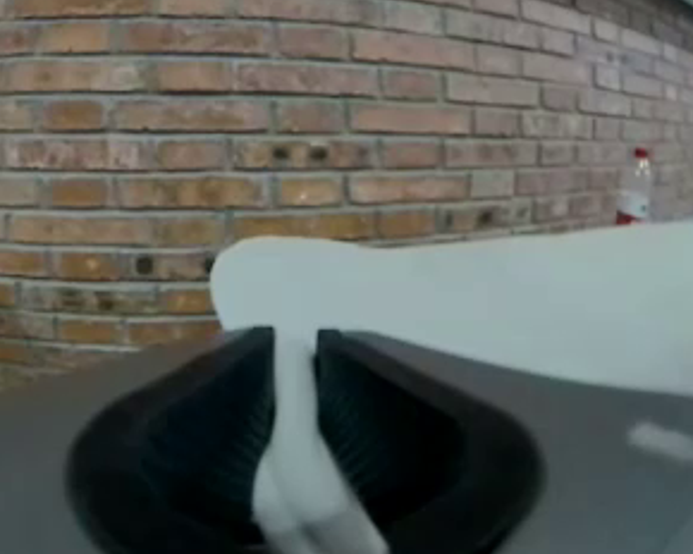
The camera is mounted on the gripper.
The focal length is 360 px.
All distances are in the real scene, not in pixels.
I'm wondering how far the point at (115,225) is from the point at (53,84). ~23.5 centimeters
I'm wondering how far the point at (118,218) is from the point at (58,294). ~17.5 centimeters
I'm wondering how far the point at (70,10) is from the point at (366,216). ~57.3 centimeters
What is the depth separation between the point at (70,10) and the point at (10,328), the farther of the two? ~16.5 centimeters
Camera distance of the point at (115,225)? ~47.6 centimeters
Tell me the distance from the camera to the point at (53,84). ~35.9 centimeters
